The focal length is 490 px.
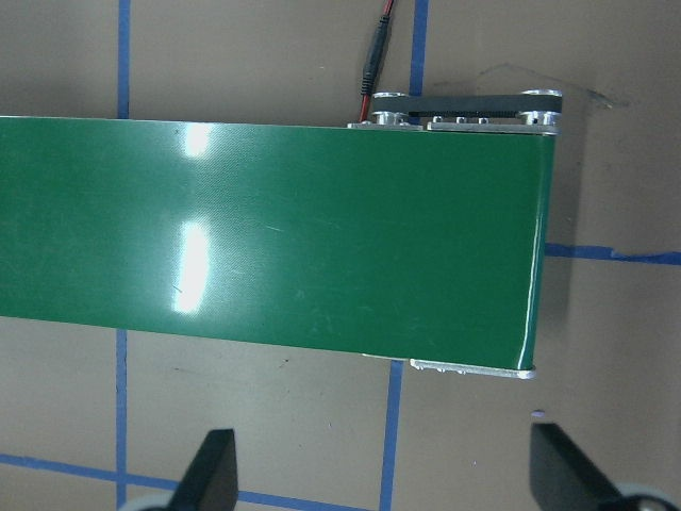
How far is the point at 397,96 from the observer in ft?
1.11

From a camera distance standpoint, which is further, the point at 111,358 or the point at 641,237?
the point at 111,358

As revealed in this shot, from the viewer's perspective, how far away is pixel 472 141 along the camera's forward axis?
1.022 ft

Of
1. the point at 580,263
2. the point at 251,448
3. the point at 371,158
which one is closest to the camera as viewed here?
the point at 371,158

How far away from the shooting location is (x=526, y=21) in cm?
36.1

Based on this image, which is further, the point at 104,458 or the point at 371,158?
the point at 104,458

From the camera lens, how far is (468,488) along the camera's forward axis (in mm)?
408

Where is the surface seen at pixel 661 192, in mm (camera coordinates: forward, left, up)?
(361, -232, 44)

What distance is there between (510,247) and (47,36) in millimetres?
416

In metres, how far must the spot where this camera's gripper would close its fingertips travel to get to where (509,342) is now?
0.19

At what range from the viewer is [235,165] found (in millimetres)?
337

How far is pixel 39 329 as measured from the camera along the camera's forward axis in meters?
0.45

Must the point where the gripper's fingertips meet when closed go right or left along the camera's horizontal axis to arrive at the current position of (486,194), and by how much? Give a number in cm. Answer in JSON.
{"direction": "right", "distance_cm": 7.9}

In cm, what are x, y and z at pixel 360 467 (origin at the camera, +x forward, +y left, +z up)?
(42.1, -1.1, -18.5)

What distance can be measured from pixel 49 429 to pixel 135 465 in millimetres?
92

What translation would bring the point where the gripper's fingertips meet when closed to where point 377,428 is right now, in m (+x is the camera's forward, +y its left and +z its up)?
(0.255, -0.015, -0.088)

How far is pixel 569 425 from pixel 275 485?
255mm

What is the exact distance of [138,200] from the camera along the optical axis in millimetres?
351

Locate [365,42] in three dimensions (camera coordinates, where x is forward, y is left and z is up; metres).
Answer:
(0.379, -0.014, 0.162)

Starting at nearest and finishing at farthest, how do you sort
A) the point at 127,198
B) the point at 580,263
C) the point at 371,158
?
the point at 371,158, the point at 127,198, the point at 580,263

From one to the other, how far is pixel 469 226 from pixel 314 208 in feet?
0.34

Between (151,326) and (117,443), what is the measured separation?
171mm

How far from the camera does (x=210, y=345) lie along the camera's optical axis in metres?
0.43

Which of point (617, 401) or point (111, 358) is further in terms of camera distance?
point (111, 358)

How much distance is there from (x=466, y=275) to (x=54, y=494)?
447mm

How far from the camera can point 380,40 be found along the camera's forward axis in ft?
1.22

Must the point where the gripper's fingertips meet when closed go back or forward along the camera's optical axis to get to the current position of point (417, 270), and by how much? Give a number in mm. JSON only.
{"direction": "forward", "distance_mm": 168}
